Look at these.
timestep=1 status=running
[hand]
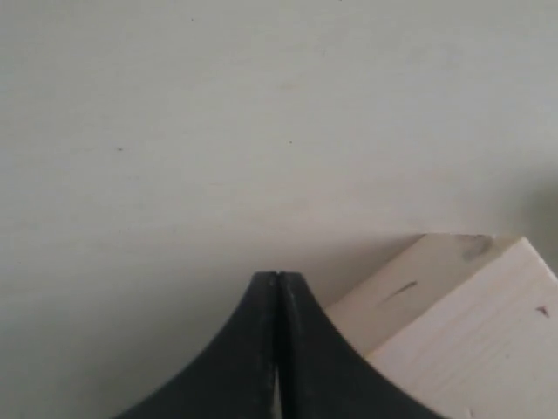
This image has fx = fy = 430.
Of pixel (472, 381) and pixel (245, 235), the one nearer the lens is pixel (472, 381).
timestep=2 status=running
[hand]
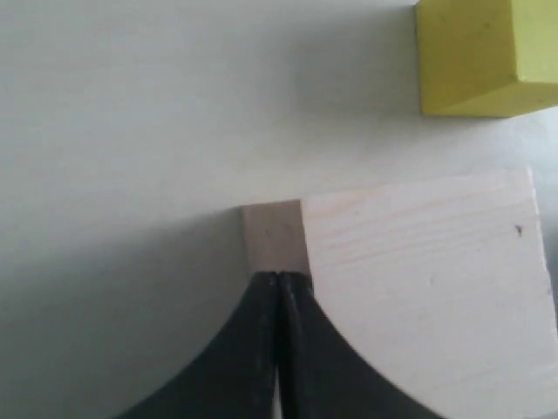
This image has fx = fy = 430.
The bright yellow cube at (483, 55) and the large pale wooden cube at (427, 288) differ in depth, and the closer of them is the large pale wooden cube.
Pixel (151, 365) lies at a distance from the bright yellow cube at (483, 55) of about 185mm.
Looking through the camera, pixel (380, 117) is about 218mm away.
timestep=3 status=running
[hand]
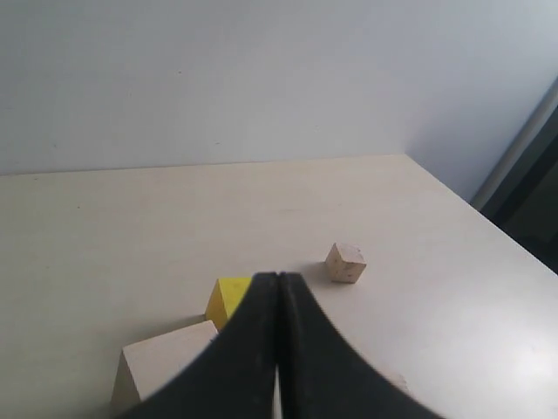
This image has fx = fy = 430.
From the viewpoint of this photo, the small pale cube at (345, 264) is 594mm away.
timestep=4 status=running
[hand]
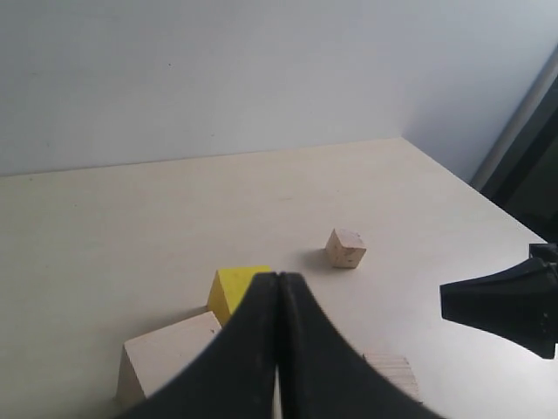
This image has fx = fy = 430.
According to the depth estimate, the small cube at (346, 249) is 593mm from the camera.
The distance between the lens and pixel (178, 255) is 551mm.
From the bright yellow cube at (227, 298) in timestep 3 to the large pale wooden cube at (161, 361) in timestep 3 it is 107mm.
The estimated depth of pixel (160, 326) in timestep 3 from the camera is 467mm.
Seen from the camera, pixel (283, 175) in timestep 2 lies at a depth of 201mm.
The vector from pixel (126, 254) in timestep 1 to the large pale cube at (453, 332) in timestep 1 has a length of 150mm.
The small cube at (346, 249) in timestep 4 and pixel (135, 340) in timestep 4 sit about 324mm from each other.
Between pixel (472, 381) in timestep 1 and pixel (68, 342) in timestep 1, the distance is 175mm.
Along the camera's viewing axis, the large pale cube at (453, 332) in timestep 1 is 132mm out.
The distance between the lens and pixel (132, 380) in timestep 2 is 176mm.
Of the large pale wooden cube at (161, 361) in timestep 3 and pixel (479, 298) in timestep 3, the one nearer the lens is the large pale wooden cube at (161, 361) in timestep 3.
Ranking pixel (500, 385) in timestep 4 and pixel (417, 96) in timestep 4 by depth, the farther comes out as pixel (417, 96) in timestep 4.
